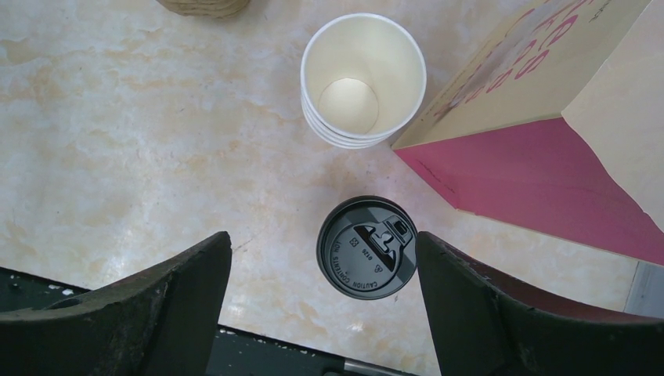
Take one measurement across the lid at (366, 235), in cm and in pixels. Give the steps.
Actual size: about 8.8 cm
Edges: (366, 196), (366, 299)
Size in pixels = 299 - 196 = 103 px
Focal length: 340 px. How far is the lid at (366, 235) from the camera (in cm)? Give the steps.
Distance from the camera = focal length * actual size / size in pixels = 340 * 8.8 / 103 = 29.0 cm
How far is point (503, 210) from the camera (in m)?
0.279
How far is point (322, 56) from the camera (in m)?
0.269
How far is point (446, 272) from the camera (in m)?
0.110
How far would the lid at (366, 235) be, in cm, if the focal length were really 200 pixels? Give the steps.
Distance from the camera = focal length * actual size / size in pixels = 200 * 8.8 / 103 = 17.1 cm
